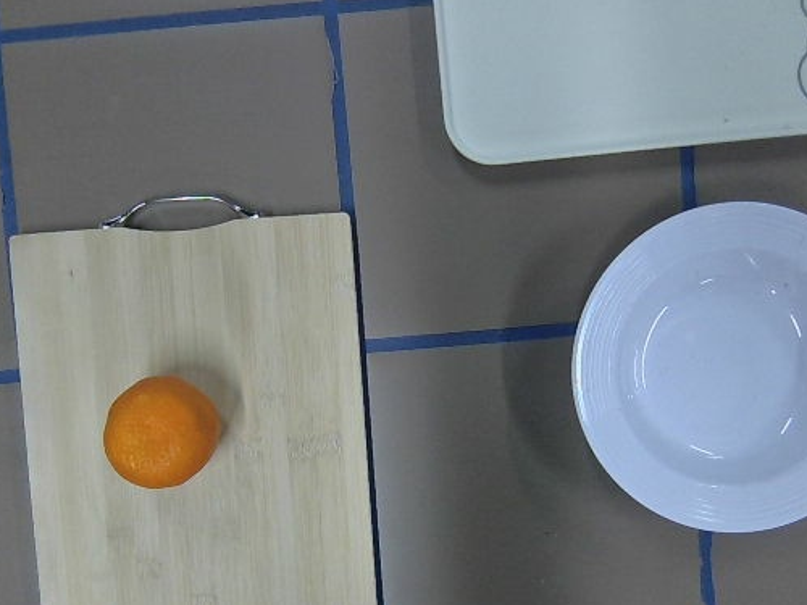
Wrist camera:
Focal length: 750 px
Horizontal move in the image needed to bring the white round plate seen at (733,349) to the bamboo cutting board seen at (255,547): left.
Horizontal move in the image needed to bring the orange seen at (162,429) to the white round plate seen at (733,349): right.
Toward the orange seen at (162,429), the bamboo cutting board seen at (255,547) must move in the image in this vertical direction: up.
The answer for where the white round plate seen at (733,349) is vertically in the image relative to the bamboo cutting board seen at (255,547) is up.
